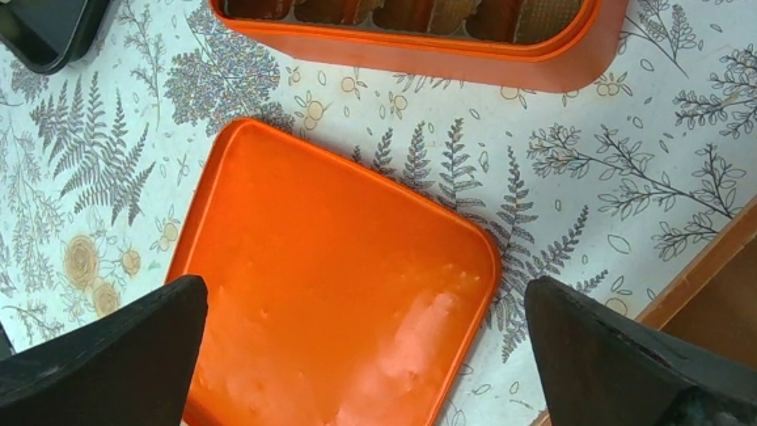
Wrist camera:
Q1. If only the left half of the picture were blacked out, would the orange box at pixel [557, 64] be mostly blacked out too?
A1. No.

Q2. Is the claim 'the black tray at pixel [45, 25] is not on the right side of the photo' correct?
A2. Yes.

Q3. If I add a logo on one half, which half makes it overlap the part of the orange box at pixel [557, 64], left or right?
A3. Right.

